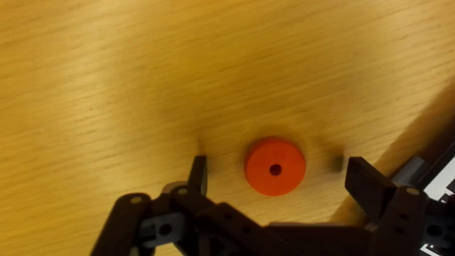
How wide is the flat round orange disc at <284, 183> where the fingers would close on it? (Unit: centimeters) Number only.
3.6
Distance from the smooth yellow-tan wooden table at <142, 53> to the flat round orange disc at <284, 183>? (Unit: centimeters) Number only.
11.0
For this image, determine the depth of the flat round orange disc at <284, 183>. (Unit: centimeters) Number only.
15.7
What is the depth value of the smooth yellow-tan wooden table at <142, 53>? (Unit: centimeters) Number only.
14.3
